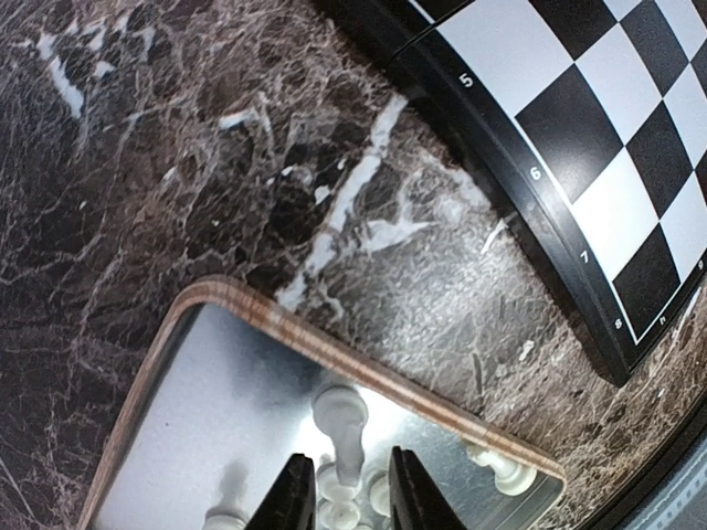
Using depth, how far is the spot at (146, 211) from the spot at (422, 347) in centimetres? Reply in plain English. Answer: That's roughly 9.5 cm.
Need to know if the spot at (146, 211) is further from the camera than the spot at (547, 371). Answer: no
How far is the spot at (474, 470) to the spot at (604, 145) in centimetres? Reply in plain English. Answer: It comes to 12.7 cm.
What distance separates the spot at (604, 145) from the camera in centimetres? Reply in plain English. Answer: Approximately 9.4 cm.
What distance separates the spot at (392, 300) from the camera in centimetres? Reply in plain English. Answer: Around 11.4 cm.
